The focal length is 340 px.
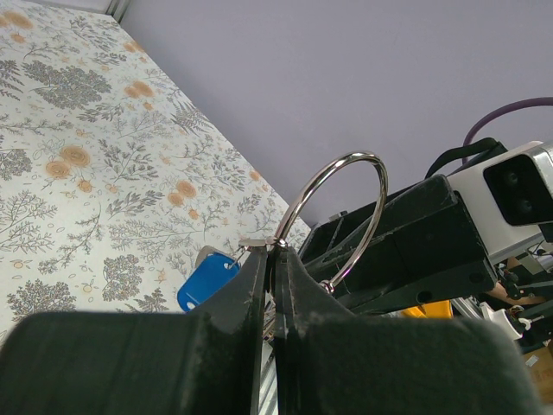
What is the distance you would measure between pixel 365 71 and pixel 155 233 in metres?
0.535

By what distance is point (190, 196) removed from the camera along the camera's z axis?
60.2 cm

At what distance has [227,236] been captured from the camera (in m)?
0.607

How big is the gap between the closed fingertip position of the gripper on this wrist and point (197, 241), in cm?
42.0

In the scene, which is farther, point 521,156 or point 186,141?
point 186,141

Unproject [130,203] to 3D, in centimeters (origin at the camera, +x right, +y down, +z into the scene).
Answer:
(-22.2, -1.3, 50.2)

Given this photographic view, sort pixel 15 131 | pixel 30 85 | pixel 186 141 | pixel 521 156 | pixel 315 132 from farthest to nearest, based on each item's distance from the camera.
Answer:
1. pixel 315 132
2. pixel 186 141
3. pixel 30 85
4. pixel 15 131
5. pixel 521 156

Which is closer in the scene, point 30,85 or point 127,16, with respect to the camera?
point 30,85

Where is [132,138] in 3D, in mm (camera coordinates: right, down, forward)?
(-257, -129, 587)

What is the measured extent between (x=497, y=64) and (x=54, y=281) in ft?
2.604

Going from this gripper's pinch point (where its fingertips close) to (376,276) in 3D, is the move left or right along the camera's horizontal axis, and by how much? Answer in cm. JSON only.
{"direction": "right", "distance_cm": 6.8}

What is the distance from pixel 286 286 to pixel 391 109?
27.87 inches

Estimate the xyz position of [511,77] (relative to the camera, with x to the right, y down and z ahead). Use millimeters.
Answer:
(441, -254, 627)

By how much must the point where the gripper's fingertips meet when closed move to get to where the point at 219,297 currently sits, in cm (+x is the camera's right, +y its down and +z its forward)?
(-1.2, 0.4, -6.1)

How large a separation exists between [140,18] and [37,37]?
0.311 m

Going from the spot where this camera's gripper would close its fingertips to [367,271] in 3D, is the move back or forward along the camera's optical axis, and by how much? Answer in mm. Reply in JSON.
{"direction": "forward", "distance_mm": 72}

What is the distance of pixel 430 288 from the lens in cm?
21.0

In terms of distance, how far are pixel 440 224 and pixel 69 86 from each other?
614 mm

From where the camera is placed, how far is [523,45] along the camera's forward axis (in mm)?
605

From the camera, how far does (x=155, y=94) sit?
71.9 centimetres

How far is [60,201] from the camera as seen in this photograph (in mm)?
427

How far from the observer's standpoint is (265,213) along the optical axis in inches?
29.09

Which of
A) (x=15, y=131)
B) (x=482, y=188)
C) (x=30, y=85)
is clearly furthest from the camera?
(x=30, y=85)

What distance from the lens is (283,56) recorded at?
2.451 feet

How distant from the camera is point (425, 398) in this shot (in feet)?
0.095

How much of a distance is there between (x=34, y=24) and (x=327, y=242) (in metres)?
0.683

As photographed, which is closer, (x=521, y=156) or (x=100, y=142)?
(x=521, y=156)
